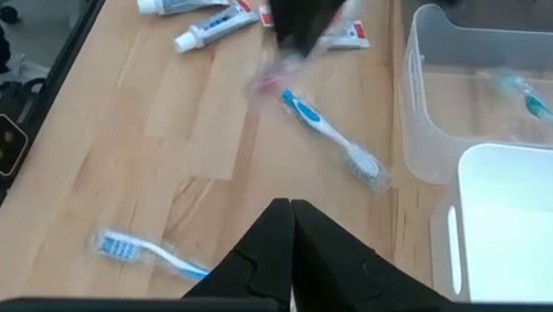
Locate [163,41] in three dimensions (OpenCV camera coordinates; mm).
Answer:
(-119, -120, 426)

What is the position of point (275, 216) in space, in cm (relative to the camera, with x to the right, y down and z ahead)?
(0.0, 1.3, 9.2)

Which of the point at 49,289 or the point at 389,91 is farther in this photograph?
the point at 389,91

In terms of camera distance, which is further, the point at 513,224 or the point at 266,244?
the point at 513,224

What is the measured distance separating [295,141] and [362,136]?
0.060 meters

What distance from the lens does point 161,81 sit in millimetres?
402

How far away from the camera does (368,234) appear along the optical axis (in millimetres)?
329

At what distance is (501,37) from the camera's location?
358 millimetres

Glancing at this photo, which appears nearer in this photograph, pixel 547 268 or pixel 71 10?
pixel 547 268

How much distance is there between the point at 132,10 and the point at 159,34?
51mm

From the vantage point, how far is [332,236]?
81 millimetres

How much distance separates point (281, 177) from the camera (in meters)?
0.353

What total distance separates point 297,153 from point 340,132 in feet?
0.139

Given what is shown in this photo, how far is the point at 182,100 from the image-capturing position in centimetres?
39.1

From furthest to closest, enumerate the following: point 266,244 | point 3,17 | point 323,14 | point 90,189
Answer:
point 3,17 > point 90,189 > point 323,14 > point 266,244

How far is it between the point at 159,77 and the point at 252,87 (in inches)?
3.69

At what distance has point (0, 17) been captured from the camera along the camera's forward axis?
1.510m

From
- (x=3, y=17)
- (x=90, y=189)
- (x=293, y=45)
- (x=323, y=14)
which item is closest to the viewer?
(x=323, y=14)

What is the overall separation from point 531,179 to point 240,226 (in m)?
0.220

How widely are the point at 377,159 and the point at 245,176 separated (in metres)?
0.114

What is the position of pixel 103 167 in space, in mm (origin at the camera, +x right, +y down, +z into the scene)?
(-153, 10, 359)

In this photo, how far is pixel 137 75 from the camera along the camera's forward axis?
0.407 meters

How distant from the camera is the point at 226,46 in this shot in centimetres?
42.1
